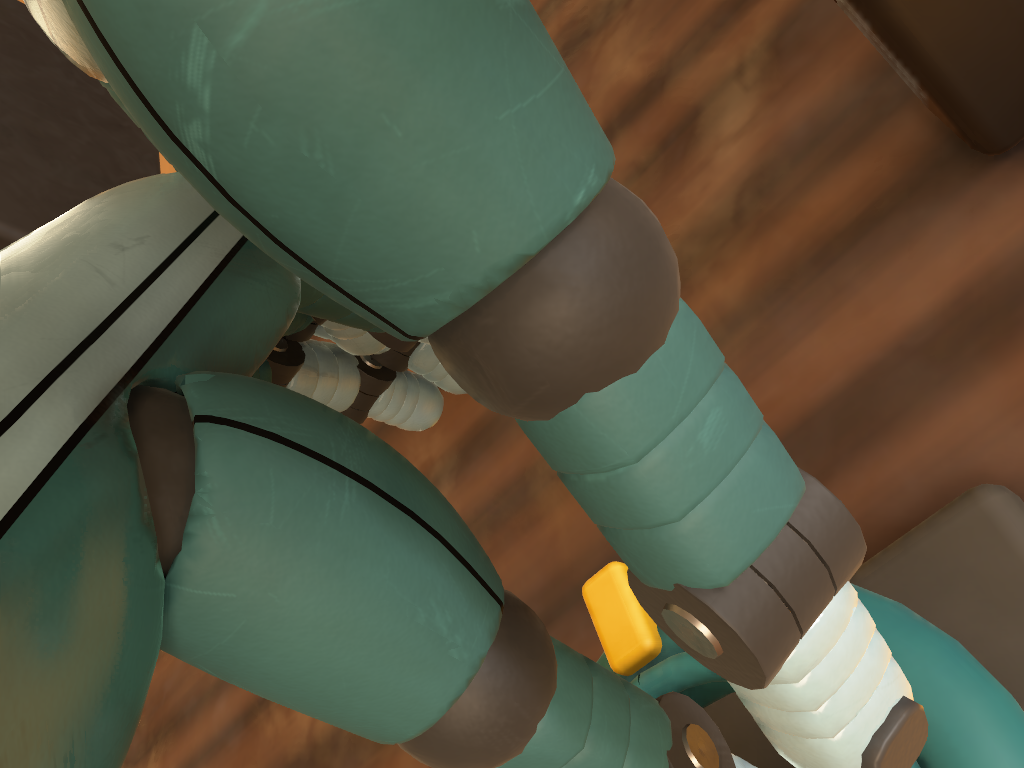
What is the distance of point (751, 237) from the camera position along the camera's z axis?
0.355 metres

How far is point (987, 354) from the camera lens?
27.9 cm

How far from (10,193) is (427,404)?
0.848 m

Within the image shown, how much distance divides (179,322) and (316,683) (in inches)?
1.37

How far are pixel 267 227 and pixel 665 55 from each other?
392mm

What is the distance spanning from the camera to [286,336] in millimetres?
167

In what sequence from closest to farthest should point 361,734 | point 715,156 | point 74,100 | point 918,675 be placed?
point 361,734
point 918,675
point 715,156
point 74,100

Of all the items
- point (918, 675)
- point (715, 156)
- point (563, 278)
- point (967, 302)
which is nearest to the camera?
point (563, 278)

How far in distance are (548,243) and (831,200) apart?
297mm

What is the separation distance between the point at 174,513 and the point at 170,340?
18 mm

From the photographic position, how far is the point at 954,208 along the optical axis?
11.83 inches

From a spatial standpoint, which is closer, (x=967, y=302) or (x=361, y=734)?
(x=361, y=734)

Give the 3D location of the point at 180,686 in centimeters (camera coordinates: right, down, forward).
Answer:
(-18.7, 17.1, 54.7)

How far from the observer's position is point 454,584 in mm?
88

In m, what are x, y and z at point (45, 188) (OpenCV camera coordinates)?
(-0.449, -0.188, 0.931)

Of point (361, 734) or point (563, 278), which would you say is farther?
point (361, 734)

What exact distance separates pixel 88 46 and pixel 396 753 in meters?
0.385

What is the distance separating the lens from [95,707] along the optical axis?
67 millimetres

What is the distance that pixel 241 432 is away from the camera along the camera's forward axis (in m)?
0.079

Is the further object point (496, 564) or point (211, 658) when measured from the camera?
point (496, 564)

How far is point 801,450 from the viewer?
0.312 meters

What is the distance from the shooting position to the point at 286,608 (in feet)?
0.260

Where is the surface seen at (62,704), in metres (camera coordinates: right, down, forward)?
(-0.030, 0.021, 0.064)
